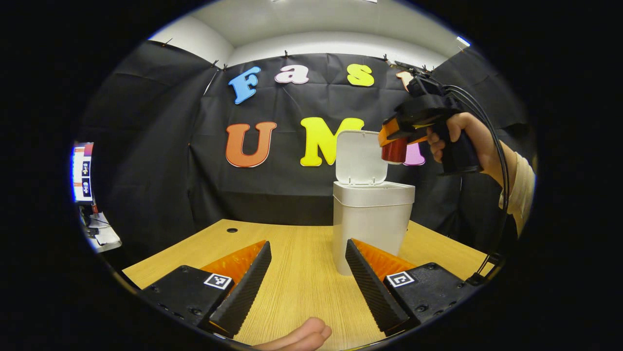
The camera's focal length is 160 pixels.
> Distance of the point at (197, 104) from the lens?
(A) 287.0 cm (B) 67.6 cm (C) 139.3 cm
B
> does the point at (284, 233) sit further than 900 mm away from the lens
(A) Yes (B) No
B
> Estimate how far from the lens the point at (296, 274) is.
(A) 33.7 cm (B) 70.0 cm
A
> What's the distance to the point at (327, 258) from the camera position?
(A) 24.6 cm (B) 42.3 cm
B
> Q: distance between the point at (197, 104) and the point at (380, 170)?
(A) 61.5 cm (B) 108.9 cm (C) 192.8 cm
B
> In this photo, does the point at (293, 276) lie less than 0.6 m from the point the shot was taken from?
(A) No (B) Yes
B
